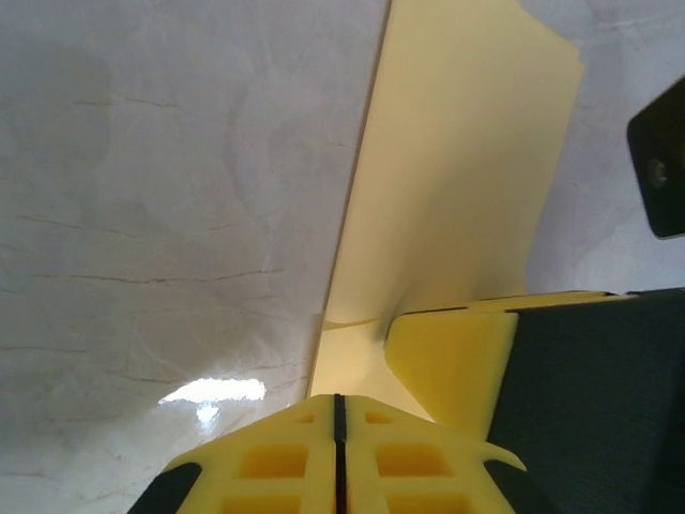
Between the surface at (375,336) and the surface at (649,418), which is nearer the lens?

The surface at (649,418)

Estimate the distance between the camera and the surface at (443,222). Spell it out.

Thirteen centimetres

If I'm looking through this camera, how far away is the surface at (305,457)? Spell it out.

Seven centimetres

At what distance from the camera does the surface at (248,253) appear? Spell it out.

Ten centimetres

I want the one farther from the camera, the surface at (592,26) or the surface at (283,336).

The surface at (592,26)

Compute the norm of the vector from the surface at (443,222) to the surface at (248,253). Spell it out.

Seven centimetres

